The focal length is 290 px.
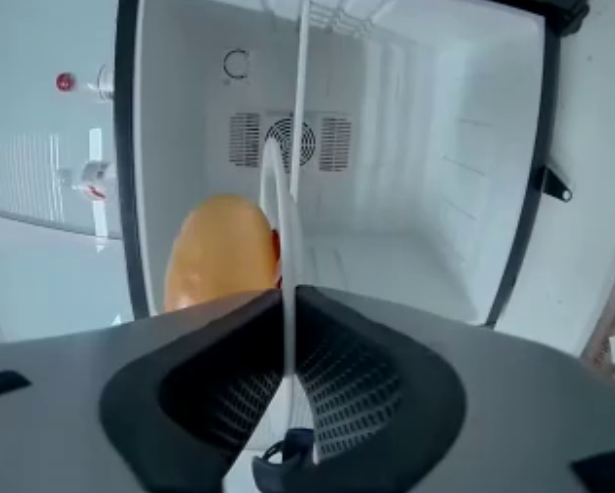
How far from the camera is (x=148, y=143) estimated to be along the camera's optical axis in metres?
0.253

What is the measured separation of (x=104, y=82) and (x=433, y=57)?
0.516 metres

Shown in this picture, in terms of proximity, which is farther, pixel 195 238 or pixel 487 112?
pixel 487 112

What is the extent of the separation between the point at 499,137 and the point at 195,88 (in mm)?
396

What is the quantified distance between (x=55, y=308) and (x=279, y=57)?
1204 mm

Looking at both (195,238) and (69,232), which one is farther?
(69,232)

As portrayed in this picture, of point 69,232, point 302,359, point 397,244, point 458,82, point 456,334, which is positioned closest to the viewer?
point 456,334

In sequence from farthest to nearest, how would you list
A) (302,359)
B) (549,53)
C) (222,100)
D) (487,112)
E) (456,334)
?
(222,100) → (487,112) → (549,53) → (302,359) → (456,334)

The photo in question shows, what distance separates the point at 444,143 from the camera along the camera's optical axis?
0.415 meters

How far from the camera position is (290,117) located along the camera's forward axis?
0.417 metres

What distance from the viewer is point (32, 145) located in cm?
65.8

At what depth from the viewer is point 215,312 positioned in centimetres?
9.9

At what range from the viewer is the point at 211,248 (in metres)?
0.140

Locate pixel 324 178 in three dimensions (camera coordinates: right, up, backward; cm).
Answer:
(2.7, 10.8, -46.9)

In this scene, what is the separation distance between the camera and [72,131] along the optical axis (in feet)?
2.140

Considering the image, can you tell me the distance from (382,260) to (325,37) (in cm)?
35.4

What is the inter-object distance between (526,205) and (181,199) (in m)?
0.419

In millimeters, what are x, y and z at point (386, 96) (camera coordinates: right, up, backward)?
(127, 225, -406)

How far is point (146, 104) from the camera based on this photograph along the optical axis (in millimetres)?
231

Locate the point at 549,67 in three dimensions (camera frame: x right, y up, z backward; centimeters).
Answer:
(26.4, 16.5, -22.1)

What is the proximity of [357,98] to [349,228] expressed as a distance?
0.730ft

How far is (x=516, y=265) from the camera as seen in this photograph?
0.336 meters

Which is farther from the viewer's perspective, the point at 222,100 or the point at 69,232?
the point at 69,232
